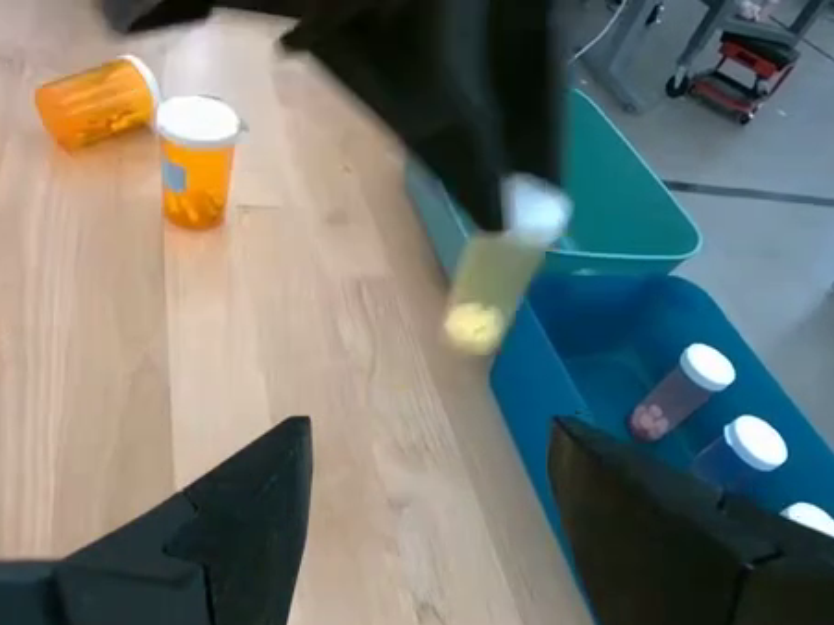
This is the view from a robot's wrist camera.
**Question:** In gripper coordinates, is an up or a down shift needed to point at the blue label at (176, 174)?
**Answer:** up

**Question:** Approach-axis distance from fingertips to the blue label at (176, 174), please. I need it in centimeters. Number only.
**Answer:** 25.4

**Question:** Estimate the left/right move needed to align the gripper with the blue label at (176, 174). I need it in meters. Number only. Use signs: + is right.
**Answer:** -0.121

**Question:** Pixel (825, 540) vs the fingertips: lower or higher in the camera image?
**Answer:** lower

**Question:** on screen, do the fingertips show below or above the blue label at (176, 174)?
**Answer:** below

